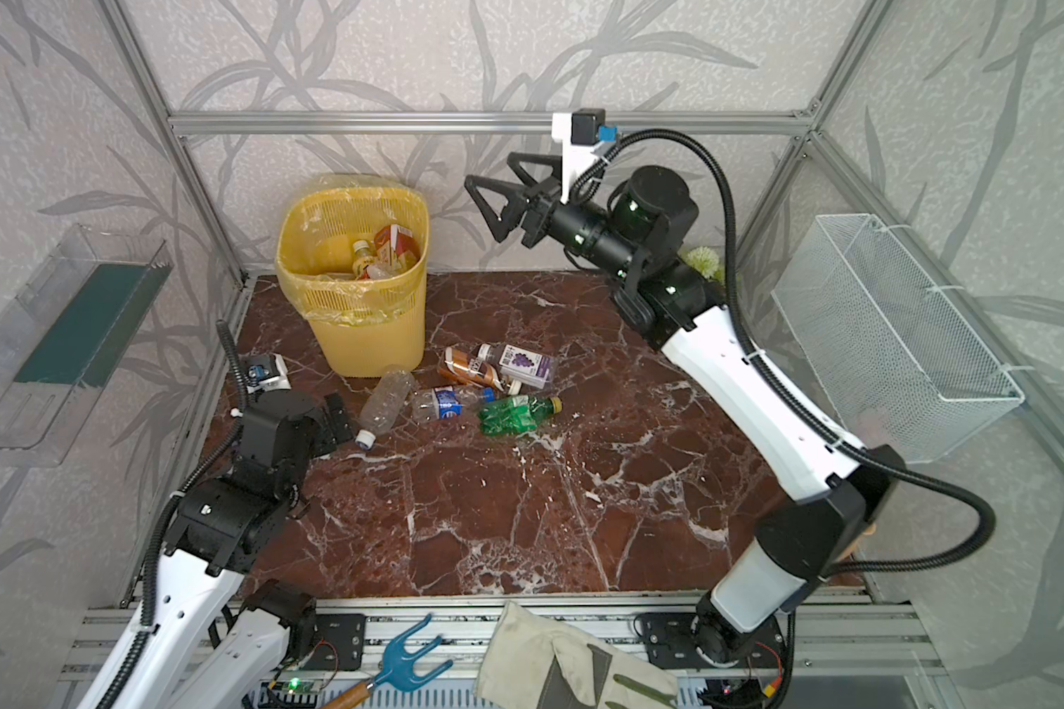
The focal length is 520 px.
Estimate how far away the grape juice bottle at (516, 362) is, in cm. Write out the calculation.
Physical size ~ 15.3 cm
Endpoints: (480, 347), (552, 377)
Size in pixels = sqrt((552 - 480)**2 + (377 - 347)**2) = 78 px
Distance from the camera = focal length * physical size / size in pixels = 520 * 15.3 / 78 = 102.0 cm
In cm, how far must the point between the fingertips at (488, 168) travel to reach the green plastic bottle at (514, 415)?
51.0
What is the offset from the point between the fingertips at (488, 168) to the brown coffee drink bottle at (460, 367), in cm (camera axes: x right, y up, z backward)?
-3.4, -27.0, -39.4
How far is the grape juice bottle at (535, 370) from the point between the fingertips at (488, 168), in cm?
50.7
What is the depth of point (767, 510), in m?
0.878
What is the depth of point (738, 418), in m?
0.491
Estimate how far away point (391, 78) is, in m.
0.916
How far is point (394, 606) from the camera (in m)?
0.803
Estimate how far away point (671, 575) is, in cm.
81.5
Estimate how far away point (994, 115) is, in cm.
66.3
